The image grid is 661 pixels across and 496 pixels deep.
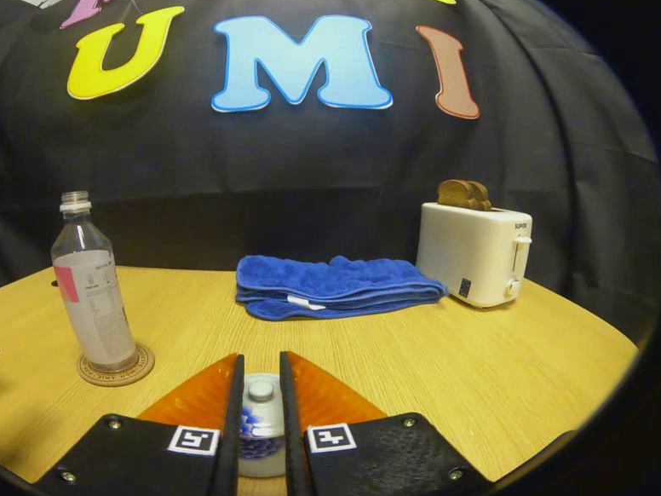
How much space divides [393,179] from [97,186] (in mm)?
692

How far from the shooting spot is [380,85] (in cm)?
52.3

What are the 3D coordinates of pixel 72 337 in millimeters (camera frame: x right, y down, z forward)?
(-319, 142, 217)

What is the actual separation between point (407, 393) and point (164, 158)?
2.056 feet

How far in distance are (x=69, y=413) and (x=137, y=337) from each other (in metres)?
0.157

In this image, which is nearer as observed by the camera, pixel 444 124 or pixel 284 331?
pixel 284 331

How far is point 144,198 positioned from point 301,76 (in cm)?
47.6

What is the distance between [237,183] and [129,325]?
377 mm

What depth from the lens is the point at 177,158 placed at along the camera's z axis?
19.17 inches

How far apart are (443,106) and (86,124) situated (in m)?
0.903

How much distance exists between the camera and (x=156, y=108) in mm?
447

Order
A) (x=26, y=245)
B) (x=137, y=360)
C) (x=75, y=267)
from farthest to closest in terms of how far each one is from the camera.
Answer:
(x=26, y=245), (x=137, y=360), (x=75, y=267)

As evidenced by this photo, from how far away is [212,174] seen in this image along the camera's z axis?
51.1 cm

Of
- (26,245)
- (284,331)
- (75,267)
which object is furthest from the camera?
(26,245)

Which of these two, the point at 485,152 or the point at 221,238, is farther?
the point at 485,152

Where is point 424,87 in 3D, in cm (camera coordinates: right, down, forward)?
(26.8, -43.8, 54.9)

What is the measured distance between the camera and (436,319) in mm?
375

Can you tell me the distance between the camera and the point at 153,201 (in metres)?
0.498

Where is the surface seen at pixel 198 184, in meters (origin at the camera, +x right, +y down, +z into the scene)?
(-0.270, -0.153, 0.510)

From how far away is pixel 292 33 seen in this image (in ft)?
1.534

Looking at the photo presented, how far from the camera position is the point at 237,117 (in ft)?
1.615

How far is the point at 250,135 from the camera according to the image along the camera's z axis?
19.97 inches

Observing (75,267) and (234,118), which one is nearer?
(75,267)
